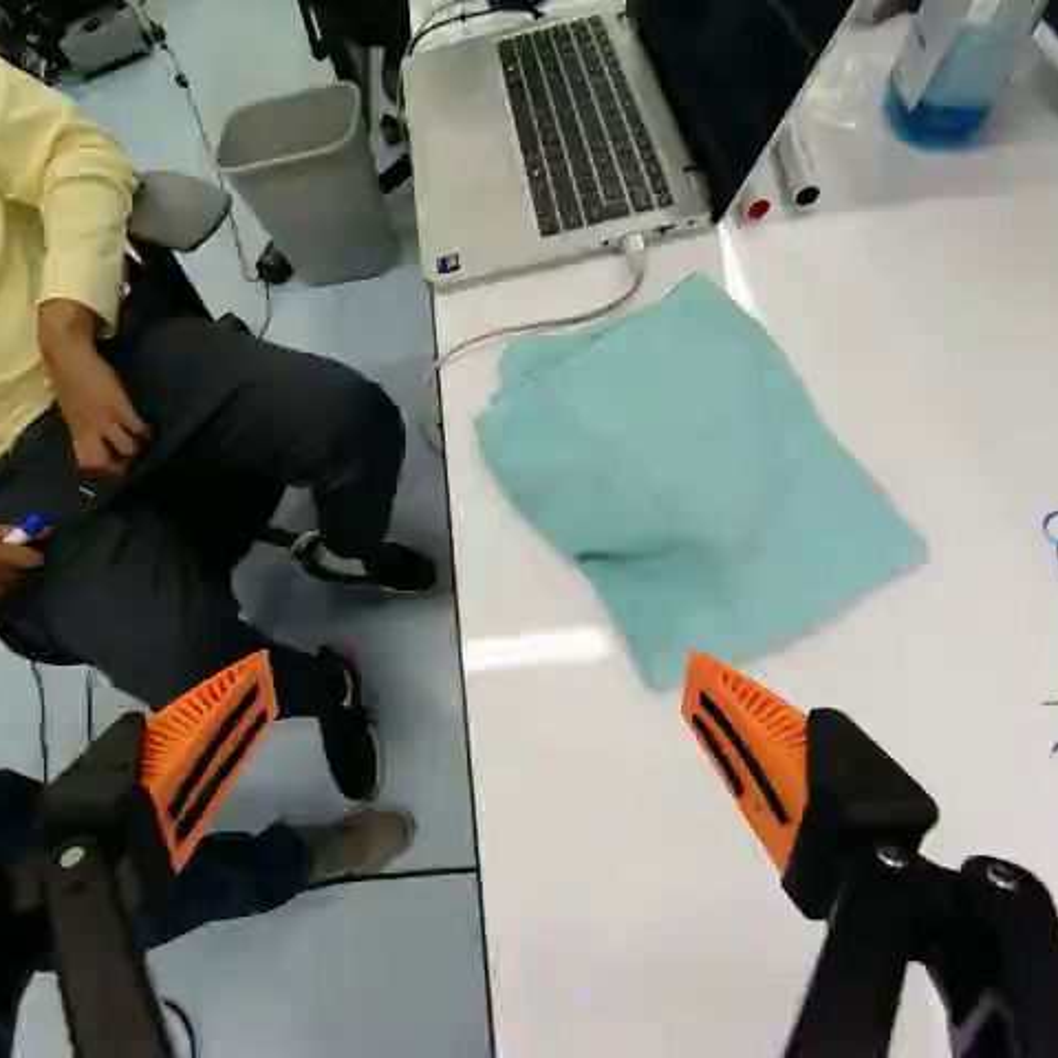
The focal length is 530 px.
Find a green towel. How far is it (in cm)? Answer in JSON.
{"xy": [695, 472], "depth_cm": 30.5}
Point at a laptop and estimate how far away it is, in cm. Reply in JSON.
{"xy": [569, 122], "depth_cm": 45.1}
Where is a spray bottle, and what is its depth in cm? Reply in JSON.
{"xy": [957, 69], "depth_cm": 34.7}
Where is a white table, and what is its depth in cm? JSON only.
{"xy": [627, 926], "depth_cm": 25.7}
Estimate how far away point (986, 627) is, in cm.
27.6
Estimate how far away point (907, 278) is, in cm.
35.8
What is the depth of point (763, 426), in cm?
31.4
